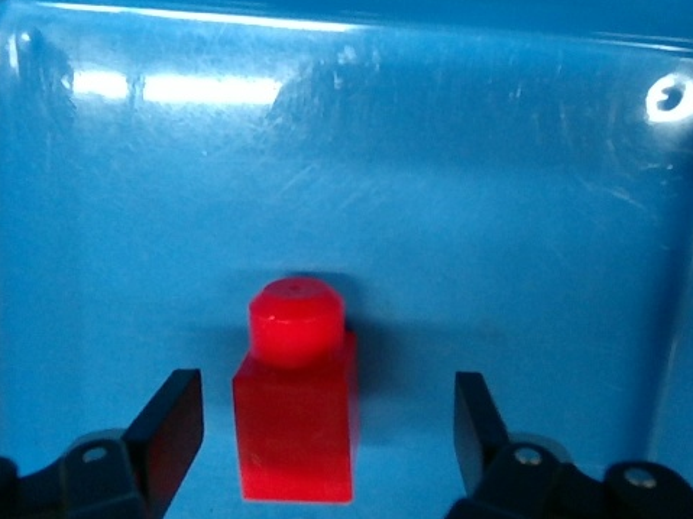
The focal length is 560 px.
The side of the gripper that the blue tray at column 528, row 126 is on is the right.
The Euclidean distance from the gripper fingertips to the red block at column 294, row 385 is 2.4 centimeters.
